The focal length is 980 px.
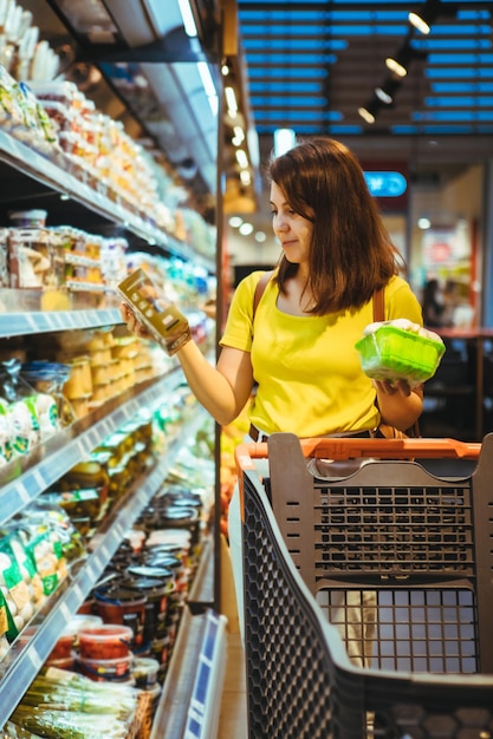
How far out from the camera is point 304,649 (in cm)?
103

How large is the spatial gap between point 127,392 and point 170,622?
777 millimetres

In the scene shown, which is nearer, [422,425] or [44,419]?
[44,419]

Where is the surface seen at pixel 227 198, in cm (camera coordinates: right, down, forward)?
(-18, -160, 924)

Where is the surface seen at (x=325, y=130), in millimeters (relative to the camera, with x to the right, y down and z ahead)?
(1020, -3084, 12688)

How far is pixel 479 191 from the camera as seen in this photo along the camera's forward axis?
46.8ft

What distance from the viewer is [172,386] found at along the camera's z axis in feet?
13.8

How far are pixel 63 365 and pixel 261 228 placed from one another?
14283 mm

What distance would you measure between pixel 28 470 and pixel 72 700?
665 mm

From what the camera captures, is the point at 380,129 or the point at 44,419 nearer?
the point at 44,419

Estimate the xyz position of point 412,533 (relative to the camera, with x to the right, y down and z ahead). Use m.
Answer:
(0.26, 0.26, 1.56)

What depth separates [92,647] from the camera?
2.68 metres

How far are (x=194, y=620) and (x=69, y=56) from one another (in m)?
2.03

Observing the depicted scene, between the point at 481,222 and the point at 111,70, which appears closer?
the point at 111,70

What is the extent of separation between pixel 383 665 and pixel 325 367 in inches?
23.5

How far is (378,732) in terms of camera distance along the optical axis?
83 centimetres

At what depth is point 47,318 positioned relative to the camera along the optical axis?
2.06 m

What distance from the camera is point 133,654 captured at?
2902 mm

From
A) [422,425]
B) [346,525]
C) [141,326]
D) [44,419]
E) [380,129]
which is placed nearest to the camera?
[346,525]

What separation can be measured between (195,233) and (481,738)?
4673 mm

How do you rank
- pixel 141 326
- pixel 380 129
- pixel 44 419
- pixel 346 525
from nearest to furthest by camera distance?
pixel 346 525 → pixel 141 326 → pixel 44 419 → pixel 380 129

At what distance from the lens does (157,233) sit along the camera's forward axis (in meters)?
3.55

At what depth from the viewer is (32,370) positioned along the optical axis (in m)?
2.57
